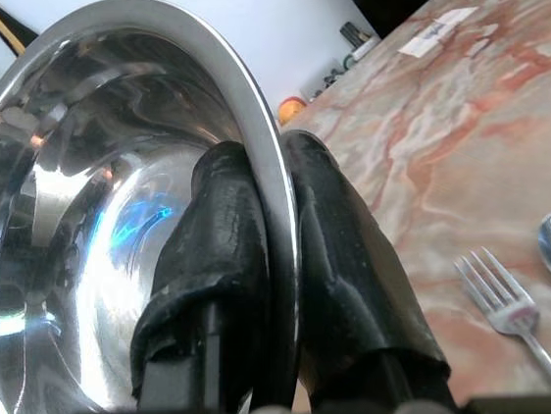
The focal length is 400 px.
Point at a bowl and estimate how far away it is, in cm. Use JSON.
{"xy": [71, 185], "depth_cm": 15.7}
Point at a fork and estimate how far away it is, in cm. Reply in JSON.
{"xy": [507, 305], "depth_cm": 19.3}
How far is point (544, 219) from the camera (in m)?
0.21
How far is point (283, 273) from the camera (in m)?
0.06
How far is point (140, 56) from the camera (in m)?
0.12
